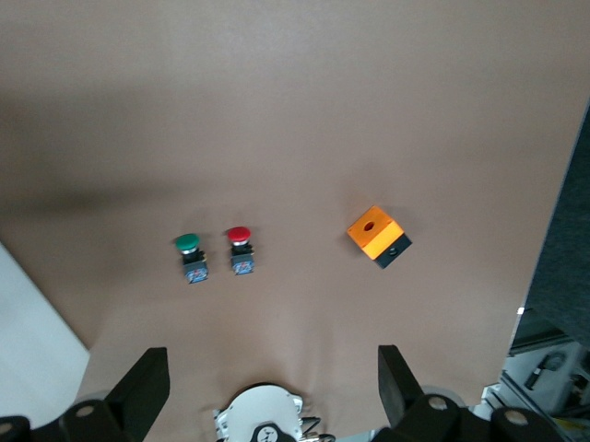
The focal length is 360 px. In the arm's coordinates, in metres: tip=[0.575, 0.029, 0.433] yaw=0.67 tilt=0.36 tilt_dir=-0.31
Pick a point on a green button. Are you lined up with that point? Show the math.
Green button: pixel (189, 241)
Where the gripper would land: (228, 150)
Offset right in the image ≈ -0.075 m
Offset up in the image ≈ -0.138 m
Image right, in the arm's axes = (cos(yaw), sin(yaw)) = (cos(0.67), sin(0.67)) = (0.784, 0.621)
Image up, in the arm's axes = (-sin(yaw), cos(yaw)) = (-0.621, 0.784)
Move = offset right × image right + offset up × image up = -0.075 × (0.784, 0.621) + (-0.138) × (-0.621, 0.784) = (0.027, -0.155) m
New position = tip + move = (0.575, 0.029) + (0.027, -0.155) = (0.602, -0.126) m
Distance to move = √(0.027² + (-0.155)²) = 0.157 m
Lined up (within 0.02 m)? 0.157 ≥ 0.02, so no
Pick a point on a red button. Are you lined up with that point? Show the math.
Red button: pixel (238, 234)
Where the gripper would land: (228, 150)
Offset right in the image ≈ 0.004 m
Offset up in the image ≈ -0.135 m
Image right, in the arm's axes = (cos(yaw), sin(yaw)) = (cos(0.67), sin(0.67)) = (0.784, 0.621)
Image up, in the arm's axes = (-sin(yaw), cos(yaw)) = (-0.621, 0.784)
Move = offset right × image right + offset up × image up = 0.004 × (0.784, 0.621) + (-0.135) × (-0.621, 0.784) = (0.087, -0.103) m
New position = tip + move = (0.575, 0.029) + (0.087, -0.103) = (0.662, -0.074) m
Distance to move = √(0.087² + (-0.103)²) = 0.135 m
Lined up (within 0.02 m)? 0.135 ≥ 0.02, so no
